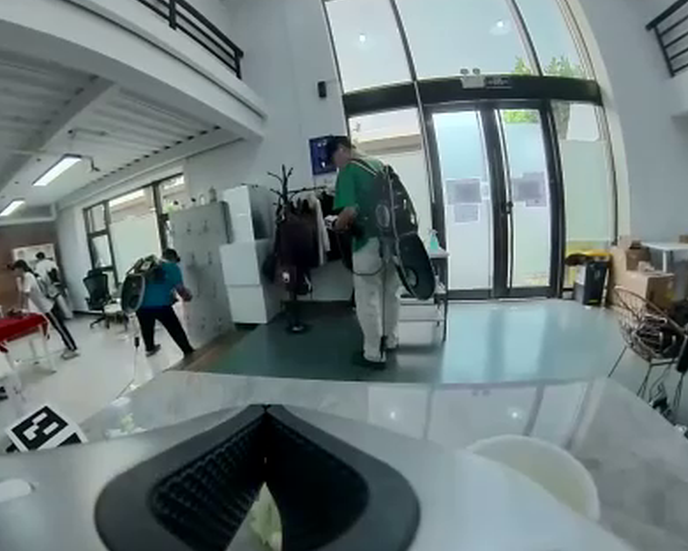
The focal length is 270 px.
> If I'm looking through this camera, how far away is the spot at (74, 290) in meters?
3.74
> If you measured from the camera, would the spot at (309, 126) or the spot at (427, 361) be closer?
spot at (427, 361)
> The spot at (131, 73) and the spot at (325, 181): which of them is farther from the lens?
spot at (325, 181)
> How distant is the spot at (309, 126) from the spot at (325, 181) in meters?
0.71
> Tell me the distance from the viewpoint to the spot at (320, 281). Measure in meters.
3.18
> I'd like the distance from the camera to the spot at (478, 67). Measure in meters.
2.77
